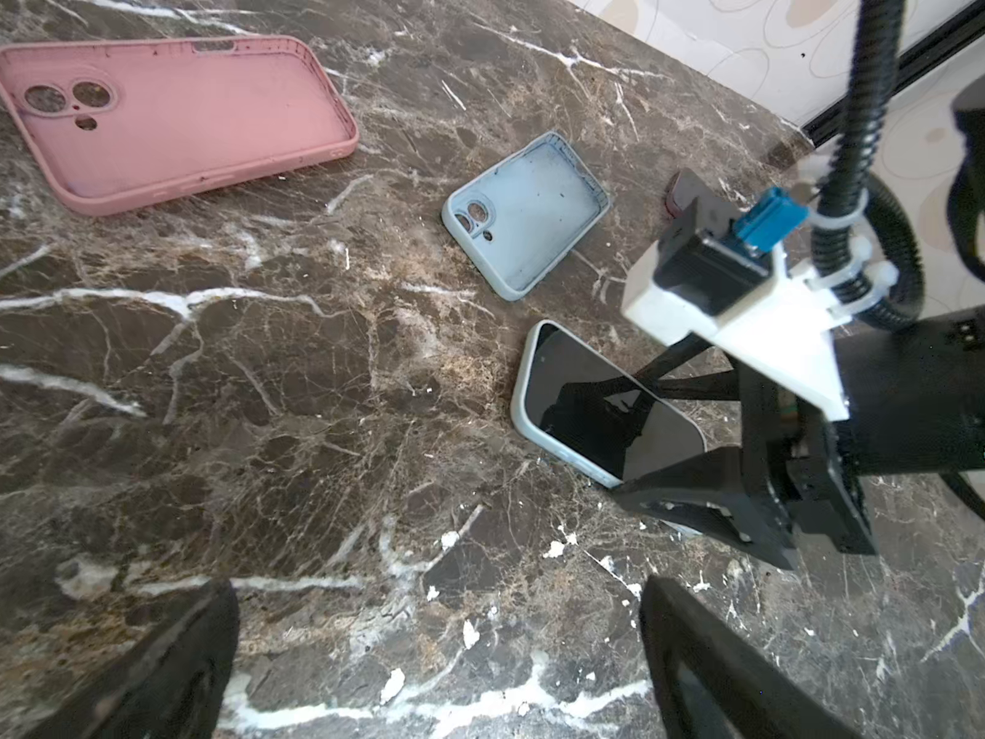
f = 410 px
Q: How far does the TCP still need to travel forward to reach the level of the pink case at 221,111? Answer in m.
A: about 0.190 m
Q: The pink case at 221,111, left of the hand or right of it?
A: left
Q: how far in front of the tool tip is the light blue phone case at 517,217, along the approach
Answer in m.
A: about 0.239 m
Q: how about the light blue phone case at 517,217, up or down from the tool axis in the gripper cam?
A: up
Q: does the gripper need to shift right to line up with the light blue phone case at 517,217
Reply YES or NO.
A: YES
Q: Up or down in my own frame, to aim at the pink case at 221,111?
A: up
